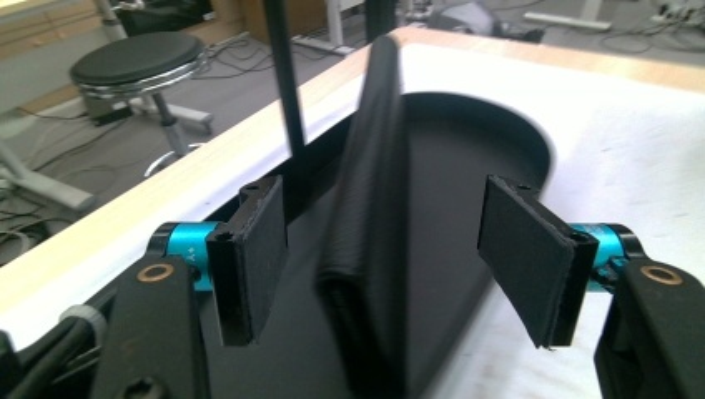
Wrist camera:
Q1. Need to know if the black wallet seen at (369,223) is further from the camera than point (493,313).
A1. no

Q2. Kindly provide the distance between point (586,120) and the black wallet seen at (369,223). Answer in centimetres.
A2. about 29.4 cm

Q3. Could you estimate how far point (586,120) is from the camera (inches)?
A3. about 12.5 in

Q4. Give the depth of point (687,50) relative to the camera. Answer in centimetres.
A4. about 185.1 cm

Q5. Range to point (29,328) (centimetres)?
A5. about 20.8 cm

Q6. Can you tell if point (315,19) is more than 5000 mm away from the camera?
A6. no

